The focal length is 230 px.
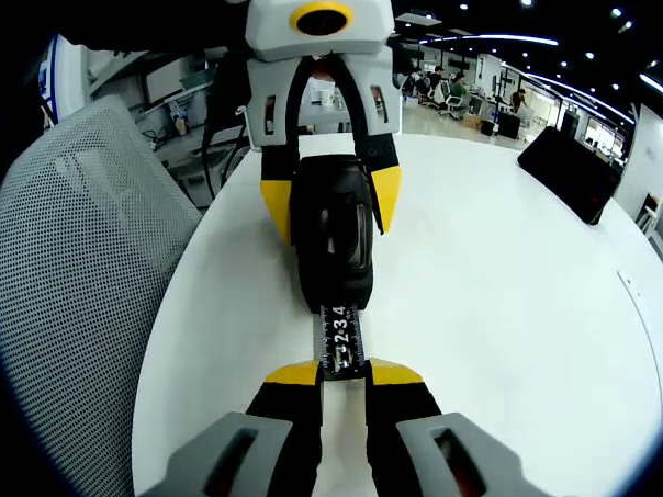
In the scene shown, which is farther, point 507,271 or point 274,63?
point 507,271

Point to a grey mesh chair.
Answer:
(70,279)

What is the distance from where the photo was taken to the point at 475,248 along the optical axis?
0.194 meters

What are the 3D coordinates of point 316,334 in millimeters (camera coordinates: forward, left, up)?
(144, 10, -56)

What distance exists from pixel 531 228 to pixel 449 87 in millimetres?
5062

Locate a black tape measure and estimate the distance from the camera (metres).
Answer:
(330, 228), 0.120 metres

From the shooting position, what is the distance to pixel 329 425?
10.1 centimetres

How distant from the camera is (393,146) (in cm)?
13.8

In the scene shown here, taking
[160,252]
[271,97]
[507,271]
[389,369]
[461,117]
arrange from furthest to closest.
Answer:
[461,117] > [160,252] > [507,271] > [271,97] > [389,369]

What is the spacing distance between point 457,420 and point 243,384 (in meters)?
0.120

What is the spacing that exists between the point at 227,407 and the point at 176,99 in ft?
4.667

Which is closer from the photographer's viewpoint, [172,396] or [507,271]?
[172,396]

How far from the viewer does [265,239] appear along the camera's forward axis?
21.4 cm

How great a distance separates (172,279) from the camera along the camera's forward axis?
7.16 inches

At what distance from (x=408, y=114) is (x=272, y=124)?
14.931ft

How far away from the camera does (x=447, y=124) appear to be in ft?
10.943

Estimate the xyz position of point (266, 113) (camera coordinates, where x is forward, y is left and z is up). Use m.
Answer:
(0.125, 0.041, 0.085)

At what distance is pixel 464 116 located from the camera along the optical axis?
11.003 ft

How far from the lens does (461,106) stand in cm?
360.9
